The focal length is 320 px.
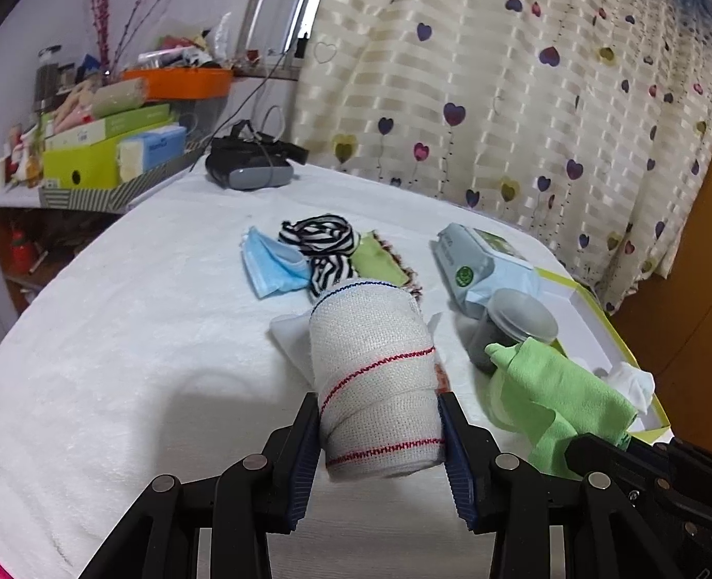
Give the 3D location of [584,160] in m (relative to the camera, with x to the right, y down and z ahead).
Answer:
(0.688, -0.419, 0.737)

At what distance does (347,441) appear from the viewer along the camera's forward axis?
0.293ft

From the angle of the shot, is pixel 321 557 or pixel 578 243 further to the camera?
pixel 578 243

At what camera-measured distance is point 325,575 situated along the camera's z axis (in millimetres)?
111

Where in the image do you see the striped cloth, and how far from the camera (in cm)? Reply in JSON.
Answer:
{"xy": [322, 241], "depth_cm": 30.4}

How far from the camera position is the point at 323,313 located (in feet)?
0.39

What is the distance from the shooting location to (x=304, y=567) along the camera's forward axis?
11.3 cm

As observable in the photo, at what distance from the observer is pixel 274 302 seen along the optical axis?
274 millimetres

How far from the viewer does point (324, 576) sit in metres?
0.11

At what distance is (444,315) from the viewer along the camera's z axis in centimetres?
31.6

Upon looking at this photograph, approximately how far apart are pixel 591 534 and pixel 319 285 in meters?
0.26

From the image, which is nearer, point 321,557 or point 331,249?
point 321,557

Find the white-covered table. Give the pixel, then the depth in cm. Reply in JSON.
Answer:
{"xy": [121, 329], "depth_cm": 20.4}

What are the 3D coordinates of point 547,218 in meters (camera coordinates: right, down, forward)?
(0.600, -0.238, 0.864)

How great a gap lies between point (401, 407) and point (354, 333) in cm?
3.0

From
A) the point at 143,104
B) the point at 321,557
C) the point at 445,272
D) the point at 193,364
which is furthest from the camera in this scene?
the point at 143,104

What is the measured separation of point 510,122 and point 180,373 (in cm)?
87.6

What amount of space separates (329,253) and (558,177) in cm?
83.6

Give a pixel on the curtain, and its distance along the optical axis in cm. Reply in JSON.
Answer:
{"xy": [534, 96], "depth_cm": 63.6}

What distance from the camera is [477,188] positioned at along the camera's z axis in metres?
0.78
